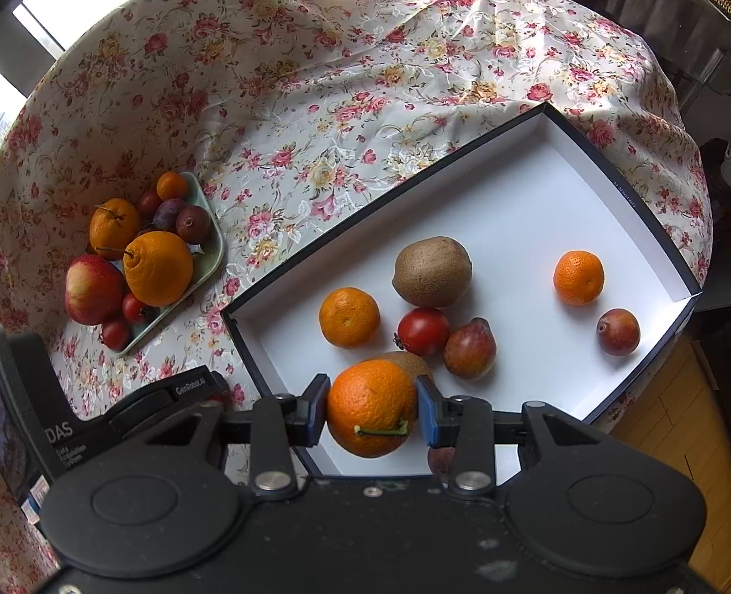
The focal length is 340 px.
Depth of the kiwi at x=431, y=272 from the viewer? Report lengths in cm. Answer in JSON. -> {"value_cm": 21.4}
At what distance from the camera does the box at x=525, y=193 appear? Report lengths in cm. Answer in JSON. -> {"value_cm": 26.3}
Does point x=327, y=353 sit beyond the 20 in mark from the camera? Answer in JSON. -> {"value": false}
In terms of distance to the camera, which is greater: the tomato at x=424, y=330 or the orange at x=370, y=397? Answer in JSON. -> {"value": "tomato"}
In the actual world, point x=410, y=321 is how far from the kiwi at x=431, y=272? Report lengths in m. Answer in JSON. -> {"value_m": 0.037}
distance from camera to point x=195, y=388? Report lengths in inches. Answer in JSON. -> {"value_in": 6.5}
